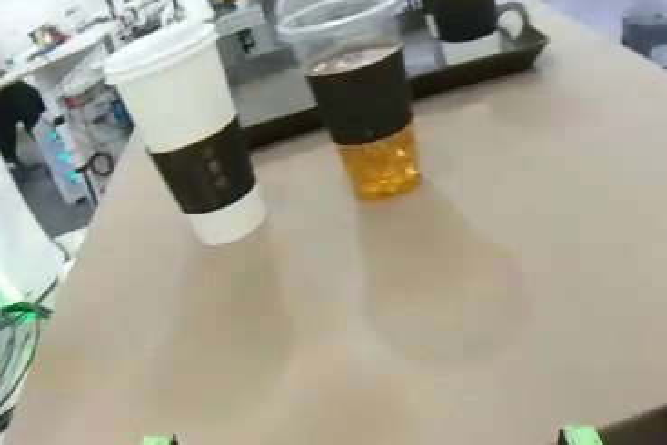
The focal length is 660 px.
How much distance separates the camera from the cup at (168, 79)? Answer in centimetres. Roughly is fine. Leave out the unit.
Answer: 43
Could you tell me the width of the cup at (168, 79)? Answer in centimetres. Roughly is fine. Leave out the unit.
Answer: 7
